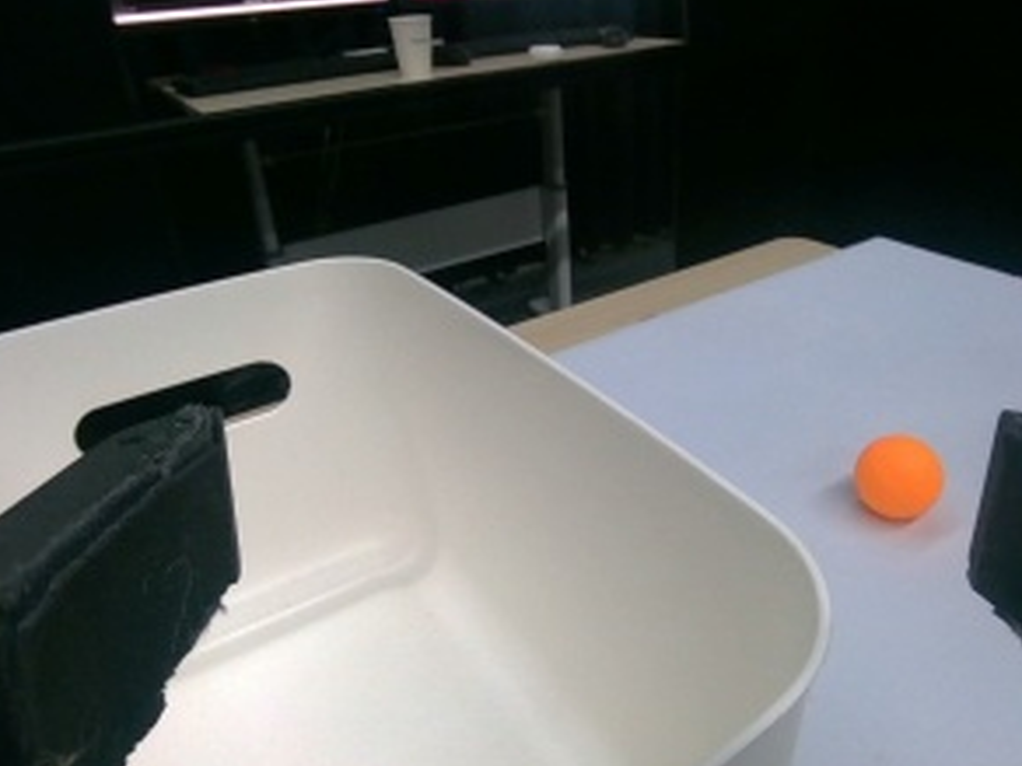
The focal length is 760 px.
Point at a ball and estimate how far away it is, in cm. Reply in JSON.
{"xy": [901, 477], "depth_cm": 35.9}
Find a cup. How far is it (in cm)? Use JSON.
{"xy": [411, 40], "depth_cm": 148.9}
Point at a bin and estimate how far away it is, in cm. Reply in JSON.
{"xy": [582, 473], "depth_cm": 22.4}
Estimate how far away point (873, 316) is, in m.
0.585
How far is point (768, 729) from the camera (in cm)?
11.5
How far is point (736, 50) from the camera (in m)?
1.425
